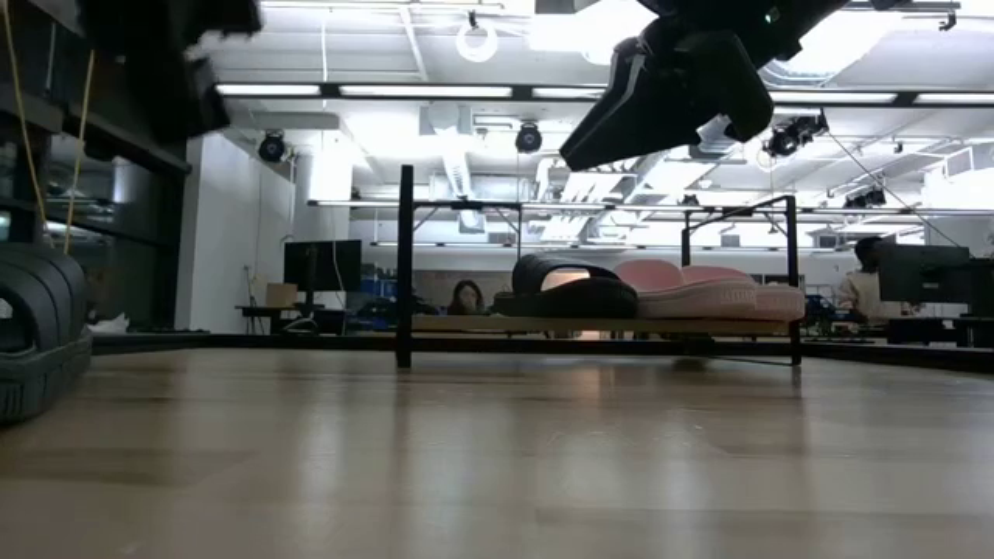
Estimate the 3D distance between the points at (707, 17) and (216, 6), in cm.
33.0
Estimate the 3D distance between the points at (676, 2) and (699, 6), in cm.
1.3
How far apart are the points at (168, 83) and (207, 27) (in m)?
0.104
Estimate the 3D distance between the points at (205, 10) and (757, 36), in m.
0.366
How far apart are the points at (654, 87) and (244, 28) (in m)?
0.305
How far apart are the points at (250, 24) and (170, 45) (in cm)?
9.2
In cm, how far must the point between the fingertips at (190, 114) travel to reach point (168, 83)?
2.0
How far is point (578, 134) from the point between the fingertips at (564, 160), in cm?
2.3
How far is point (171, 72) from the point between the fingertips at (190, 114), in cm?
2.4
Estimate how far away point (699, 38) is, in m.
0.228
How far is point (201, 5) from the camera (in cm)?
35.8
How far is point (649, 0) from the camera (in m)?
0.303
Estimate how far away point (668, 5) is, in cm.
28.7
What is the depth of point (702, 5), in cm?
27.7
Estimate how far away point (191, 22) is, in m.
0.367
